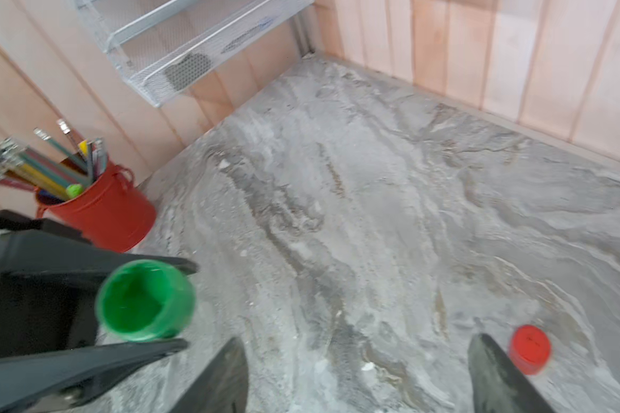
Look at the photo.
Taken left-right from the claw, the green lid near (147,294) is located 10.5 cm left.
The gripper's remaining advance to be level with the green lid near (147,294) is 6.2 cm.
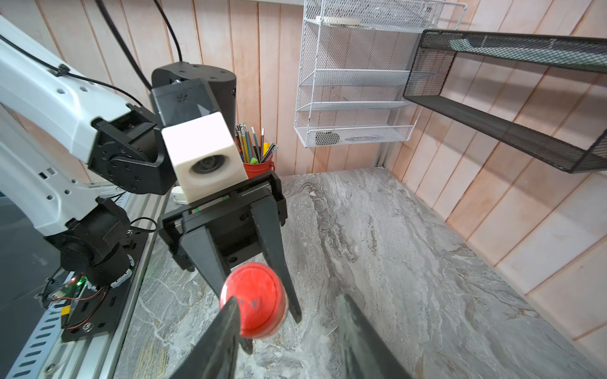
Taken left-right from the claw, the red lid near (254,283) is located 2.1 cm left.
The gripper's remaining advance to be level with the red lid near (254,283) is 1.7 cm.
